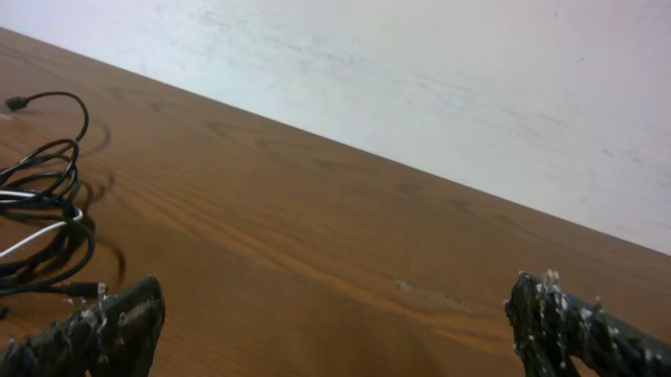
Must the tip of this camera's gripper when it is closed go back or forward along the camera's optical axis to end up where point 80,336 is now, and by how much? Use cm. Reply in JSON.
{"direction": "back", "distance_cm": 3.0}

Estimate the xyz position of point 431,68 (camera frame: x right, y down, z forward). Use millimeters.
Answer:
(158, -188, 540)

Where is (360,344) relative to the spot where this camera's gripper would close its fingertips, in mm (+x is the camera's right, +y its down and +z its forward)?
(23, 97, 189)

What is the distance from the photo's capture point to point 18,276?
26.1 centimetres

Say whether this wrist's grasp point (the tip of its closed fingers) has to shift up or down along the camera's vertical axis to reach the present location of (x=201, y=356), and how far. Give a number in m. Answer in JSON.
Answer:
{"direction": "down", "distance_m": 0.088}

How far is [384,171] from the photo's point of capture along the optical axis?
0.571 m

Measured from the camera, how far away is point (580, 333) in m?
0.069

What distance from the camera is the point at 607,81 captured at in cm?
48.4

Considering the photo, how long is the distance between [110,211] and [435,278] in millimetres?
350

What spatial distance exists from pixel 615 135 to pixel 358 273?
0.465 m

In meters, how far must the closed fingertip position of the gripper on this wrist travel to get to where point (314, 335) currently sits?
0.206

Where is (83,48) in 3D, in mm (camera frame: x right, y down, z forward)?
(-519, -288, 702)

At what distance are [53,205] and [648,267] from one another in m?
0.774

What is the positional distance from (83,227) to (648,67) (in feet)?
2.332

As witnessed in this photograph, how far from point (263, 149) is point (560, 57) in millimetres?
458

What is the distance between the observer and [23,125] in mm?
436

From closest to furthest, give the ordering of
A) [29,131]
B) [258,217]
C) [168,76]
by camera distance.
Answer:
[258,217]
[29,131]
[168,76]

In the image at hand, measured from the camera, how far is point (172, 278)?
295mm

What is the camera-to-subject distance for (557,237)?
20.60 inches

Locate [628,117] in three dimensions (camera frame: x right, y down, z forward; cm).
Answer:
(43.7, -10.2, 49.7)

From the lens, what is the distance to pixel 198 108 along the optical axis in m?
0.608

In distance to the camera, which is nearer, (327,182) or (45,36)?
(327,182)

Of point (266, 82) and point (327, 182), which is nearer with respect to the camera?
point (327, 182)

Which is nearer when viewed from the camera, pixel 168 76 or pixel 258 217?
pixel 258 217

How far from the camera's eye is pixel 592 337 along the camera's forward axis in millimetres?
66

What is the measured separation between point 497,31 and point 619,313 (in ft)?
1.316

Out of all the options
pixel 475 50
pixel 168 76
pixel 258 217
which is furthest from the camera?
pixel 168 76
